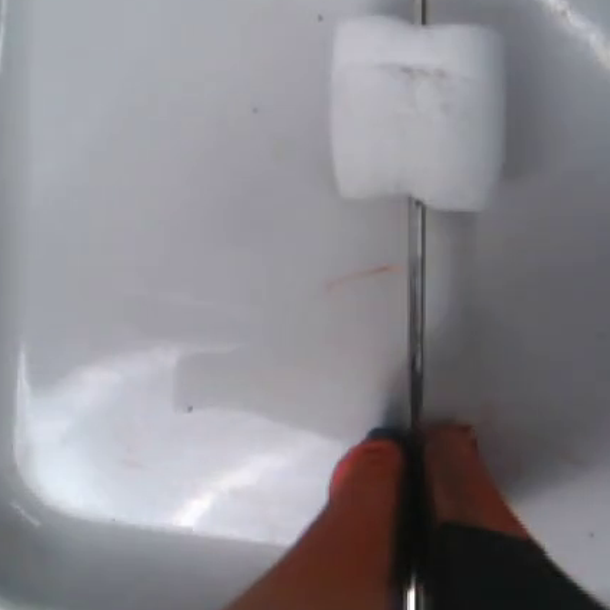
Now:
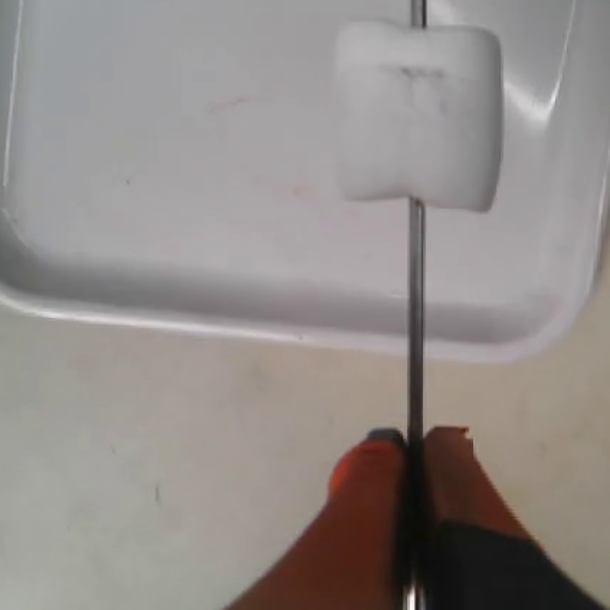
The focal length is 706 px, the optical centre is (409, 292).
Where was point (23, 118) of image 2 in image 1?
[21, 302]
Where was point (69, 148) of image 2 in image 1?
[95, 351]
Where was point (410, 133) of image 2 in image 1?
moved
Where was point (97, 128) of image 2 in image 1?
[139, 318]
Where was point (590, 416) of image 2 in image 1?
out of view
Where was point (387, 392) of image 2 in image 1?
out of view
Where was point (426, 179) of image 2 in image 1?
moved
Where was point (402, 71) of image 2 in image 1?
moved
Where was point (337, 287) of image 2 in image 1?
hidden
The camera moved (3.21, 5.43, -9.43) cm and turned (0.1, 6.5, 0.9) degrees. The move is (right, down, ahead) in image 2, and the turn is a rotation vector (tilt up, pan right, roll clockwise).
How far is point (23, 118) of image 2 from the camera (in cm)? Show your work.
Match in image 1: (21, 302)
Lens distortion: small
Corrected for the turn = (21, 302) rotated by (-0.1, -6.5, -0.9) degrees = (-91, 311)
Shift in y = 311 - 118 = 193 px
Pixels from centre = 311 - 292 = 19 px
Depth = (focal length * move down - pixels from centre * move ahead) / shift = (706 * 5.43 - 19 * (-9.43)) / 193 = (3833.58 - (-179.17)) / 193 = 4012.75 / 193 = 20.8 cm
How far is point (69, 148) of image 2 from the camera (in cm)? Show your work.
Match in image 1: (95, 351)
Lens distortion: small
Corrected for the turn = (95, 351) rotated by (-0.1, -6.5, -0.9) degrees = (-5, 362)
Shift in y = 362 - 148 = 214 px
Pixels from centre = 362 - 292 = 70 px
Depth = (focal length * move down - pixels from centre * move ahead) / shift = (706 * 5.43 - 70 * (-9.43)) / 214 = (3833.58 - (-660.1)) / 214 = 4493.68 / 214 = 21.0 cm
